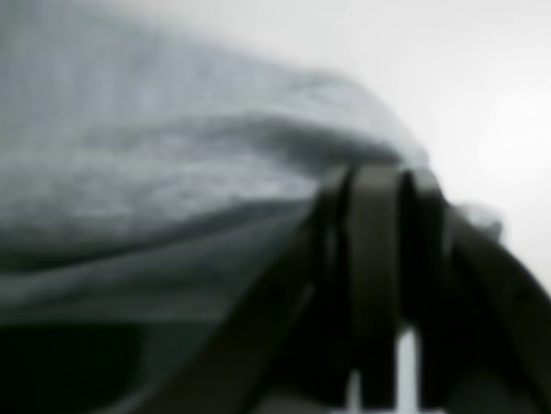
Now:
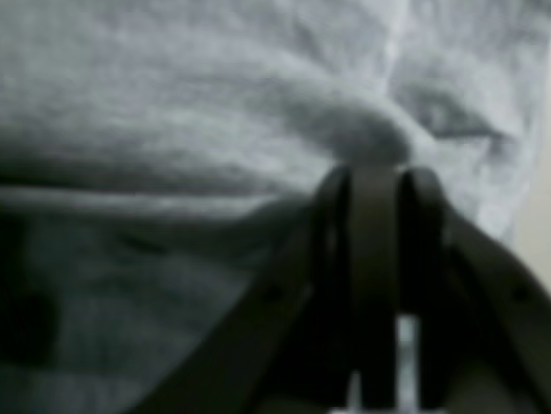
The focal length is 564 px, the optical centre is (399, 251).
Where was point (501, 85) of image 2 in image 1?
out of view
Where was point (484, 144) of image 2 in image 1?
out of view
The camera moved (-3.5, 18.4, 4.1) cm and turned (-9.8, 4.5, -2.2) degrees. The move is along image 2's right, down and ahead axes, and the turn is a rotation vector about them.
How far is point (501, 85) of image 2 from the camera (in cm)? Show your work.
Match in image 1: out of view, so can't triangulate
Estimated depth ≈ 19.7 cm
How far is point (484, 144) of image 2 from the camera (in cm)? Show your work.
Match in image 1: out of view, so can't triangulate
Estimated depth ≈ 19.6 cm
